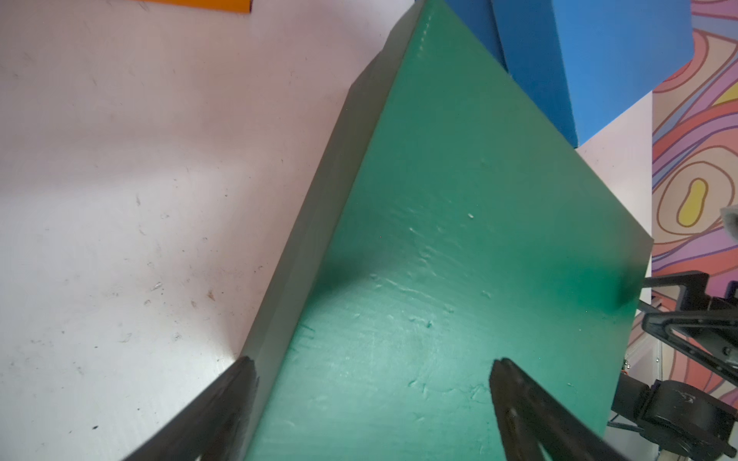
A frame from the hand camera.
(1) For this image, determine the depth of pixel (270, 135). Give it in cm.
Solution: ~21.1 cm
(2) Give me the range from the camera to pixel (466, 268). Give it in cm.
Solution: ~15.5 cm
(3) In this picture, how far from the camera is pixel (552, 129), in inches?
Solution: ~7.2 in
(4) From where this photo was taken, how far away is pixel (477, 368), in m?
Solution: ~0.164 m
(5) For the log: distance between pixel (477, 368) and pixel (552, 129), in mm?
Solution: ~162 mm
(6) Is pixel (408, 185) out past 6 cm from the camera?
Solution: yep
